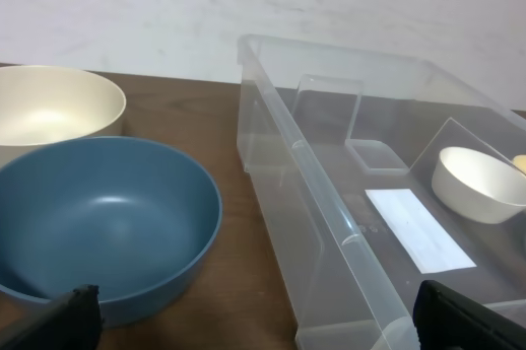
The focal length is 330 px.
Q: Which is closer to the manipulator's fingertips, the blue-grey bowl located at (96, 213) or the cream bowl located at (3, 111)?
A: blue-grey bowl
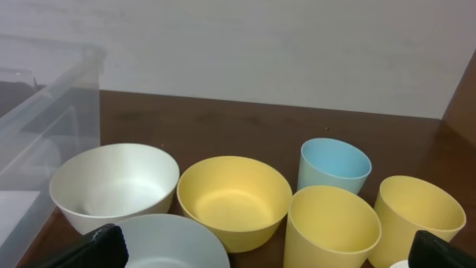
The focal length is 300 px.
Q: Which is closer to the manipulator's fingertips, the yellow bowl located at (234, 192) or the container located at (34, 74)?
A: yellow bowl
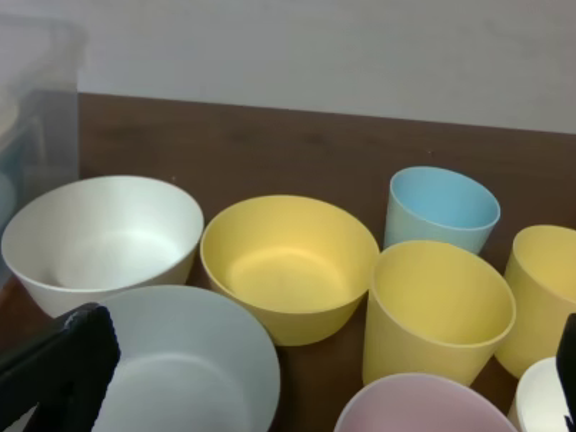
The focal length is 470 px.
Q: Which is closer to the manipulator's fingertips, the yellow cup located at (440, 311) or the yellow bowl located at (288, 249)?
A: yellow cup
